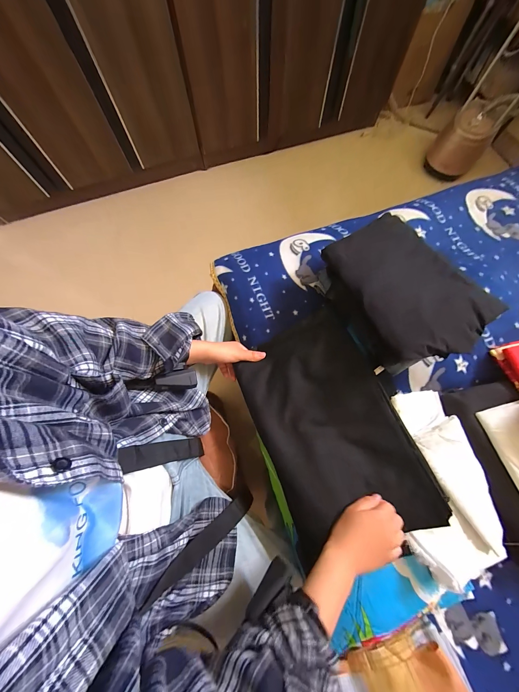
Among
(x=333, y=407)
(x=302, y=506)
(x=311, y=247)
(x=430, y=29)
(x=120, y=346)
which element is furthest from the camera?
(x=430, y=29)

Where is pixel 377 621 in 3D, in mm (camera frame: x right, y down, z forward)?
(177, 414, 366)

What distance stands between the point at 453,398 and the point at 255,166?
1.515m

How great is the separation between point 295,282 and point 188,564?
1.816ft

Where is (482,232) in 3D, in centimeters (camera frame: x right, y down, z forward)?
(57.5, -29.1, 62.9)

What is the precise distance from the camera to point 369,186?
5.101 ft

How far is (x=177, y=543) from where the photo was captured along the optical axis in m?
0.338

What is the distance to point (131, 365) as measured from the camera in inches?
14.33

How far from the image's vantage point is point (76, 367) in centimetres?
27.7

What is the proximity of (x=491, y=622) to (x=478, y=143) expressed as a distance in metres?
1.804

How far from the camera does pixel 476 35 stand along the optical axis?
4.117 ft

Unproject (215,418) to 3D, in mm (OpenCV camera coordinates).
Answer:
(-100, 166, 556)

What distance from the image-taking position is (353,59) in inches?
47.02

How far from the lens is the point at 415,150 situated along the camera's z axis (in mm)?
1402

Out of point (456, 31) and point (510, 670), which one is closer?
point (510, 670)

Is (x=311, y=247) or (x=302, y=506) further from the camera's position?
(x=311, y=247)

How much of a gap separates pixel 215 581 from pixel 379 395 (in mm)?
389

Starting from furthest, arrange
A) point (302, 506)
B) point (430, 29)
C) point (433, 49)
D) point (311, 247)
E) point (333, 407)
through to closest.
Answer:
point (433, 49)
point (430, 29)
point (311, 247)
point (333, 407)
point (302, 506)

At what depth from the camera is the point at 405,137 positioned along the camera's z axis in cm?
140.3

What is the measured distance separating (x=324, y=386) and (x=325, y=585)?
279mm

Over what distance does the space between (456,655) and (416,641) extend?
87 millimetres

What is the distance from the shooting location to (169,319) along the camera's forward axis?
1.350 feet

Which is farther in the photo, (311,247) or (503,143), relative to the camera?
(503,143)
